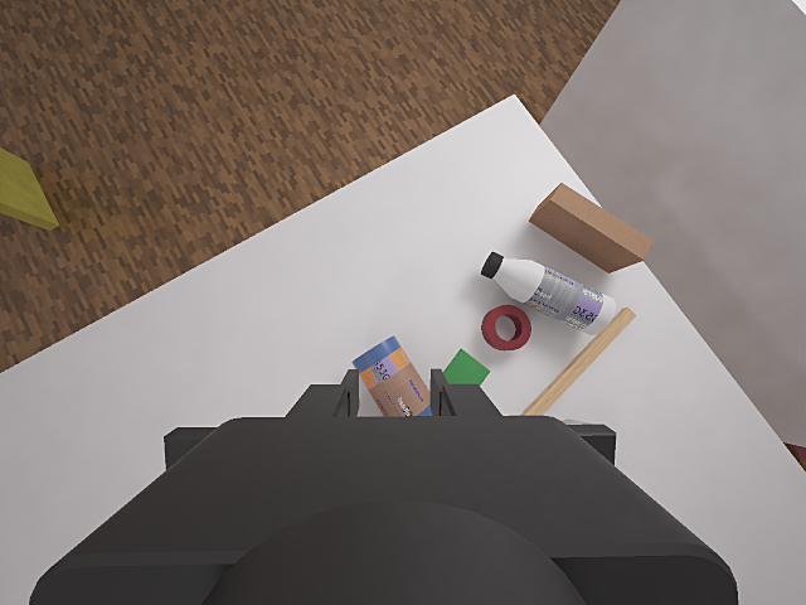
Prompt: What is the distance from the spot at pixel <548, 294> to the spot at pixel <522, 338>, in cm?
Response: 5.8

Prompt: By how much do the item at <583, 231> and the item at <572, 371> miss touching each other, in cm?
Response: 4.7

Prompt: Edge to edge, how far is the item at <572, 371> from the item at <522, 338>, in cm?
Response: 5.8

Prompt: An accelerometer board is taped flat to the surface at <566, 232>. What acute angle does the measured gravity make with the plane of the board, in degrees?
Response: 0

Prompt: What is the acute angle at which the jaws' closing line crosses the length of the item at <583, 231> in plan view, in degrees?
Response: 35

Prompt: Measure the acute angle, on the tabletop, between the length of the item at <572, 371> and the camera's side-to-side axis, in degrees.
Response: 42

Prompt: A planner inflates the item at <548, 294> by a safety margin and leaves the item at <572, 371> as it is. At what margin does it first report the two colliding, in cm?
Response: 1.5

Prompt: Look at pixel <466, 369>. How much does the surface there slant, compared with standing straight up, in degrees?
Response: 90

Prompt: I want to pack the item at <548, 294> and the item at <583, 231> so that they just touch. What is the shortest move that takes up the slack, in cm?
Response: 4.5

